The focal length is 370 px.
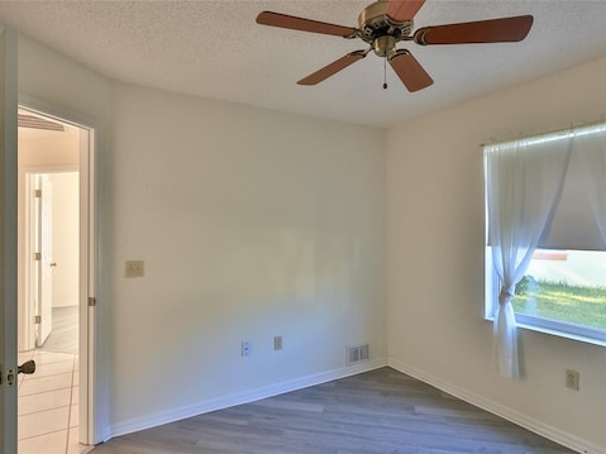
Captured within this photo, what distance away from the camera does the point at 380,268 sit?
12.6 ft

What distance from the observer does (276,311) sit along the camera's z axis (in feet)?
10.6

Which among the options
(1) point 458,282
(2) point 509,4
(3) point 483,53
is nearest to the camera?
(2) point 509,4

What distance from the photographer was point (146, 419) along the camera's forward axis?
2681mm

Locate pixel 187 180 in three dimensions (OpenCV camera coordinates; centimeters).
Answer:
(-87, -36, 286)

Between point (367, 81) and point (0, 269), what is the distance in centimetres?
228

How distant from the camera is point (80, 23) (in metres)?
1.87

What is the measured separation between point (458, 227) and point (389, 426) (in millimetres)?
1663

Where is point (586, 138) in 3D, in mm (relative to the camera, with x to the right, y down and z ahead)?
(1761, -549, 2264)

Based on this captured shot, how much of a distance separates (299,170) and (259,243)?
761mm

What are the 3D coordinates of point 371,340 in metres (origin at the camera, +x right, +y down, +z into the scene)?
(0.70, 1.16, 3.76)

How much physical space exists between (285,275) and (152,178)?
4.38 ft

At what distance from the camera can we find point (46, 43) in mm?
2084

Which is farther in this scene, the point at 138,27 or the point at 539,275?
the point at 539,275

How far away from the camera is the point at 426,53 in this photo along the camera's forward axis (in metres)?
2.15

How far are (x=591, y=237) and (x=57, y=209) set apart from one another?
722cm

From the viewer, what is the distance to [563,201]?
2410 millimetres

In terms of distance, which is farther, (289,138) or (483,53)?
(289,138)

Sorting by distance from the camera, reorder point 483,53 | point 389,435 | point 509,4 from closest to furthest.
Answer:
point 509,4 < point 483,53 < point 389,435

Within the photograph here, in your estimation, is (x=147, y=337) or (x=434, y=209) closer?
(x=147, y=337)

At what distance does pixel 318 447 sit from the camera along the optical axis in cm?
244

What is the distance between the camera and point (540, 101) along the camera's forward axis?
252cm

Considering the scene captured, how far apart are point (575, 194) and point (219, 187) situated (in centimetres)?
250
